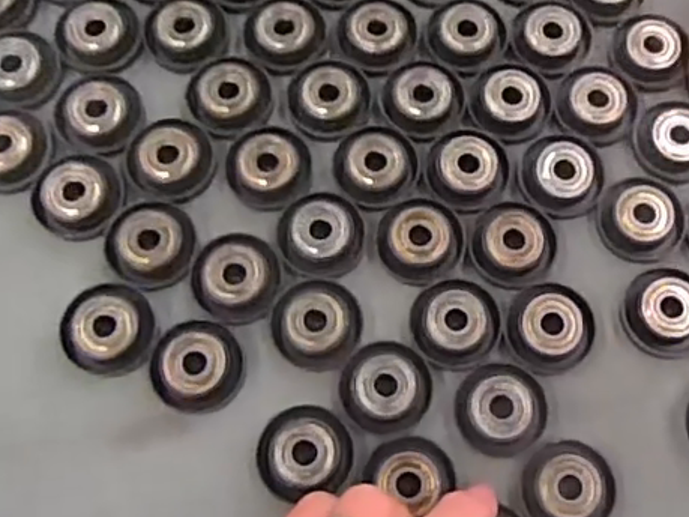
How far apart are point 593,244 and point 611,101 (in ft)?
0.19

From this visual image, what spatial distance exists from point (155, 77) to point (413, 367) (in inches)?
6.00

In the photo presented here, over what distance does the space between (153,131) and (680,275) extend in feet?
0.67

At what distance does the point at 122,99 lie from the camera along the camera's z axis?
34.2 cm

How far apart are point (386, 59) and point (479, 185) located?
6.6 cm

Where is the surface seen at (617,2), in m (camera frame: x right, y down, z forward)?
(0.112, -0.104, 0.347)

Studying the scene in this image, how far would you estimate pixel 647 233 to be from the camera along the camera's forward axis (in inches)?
12.29

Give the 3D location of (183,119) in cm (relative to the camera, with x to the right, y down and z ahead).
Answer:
(-6.1, -5.3, 34.1)

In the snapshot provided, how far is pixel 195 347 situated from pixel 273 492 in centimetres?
5.6

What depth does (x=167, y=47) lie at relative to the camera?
1.141 ft

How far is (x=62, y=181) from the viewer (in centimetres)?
32.9

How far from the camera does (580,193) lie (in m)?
0.32

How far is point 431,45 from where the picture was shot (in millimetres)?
345

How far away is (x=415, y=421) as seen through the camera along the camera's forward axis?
0.987 ft

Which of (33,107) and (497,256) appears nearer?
(497,256)

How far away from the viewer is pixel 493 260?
311 millimetres

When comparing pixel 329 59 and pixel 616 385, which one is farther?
pixel 329 59

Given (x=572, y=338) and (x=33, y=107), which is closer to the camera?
(x=572, y=338)

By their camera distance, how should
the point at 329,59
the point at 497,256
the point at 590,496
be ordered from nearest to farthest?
1. the point at 590,496
2. the point at 497,256
3. the point at 329,59

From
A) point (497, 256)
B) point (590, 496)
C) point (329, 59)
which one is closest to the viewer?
point (590, 496)

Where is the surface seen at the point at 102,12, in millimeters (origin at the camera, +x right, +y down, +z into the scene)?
(-94, -96, 354)

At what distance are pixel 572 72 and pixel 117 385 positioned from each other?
206 millimetres

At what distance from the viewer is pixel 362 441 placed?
29.9cm
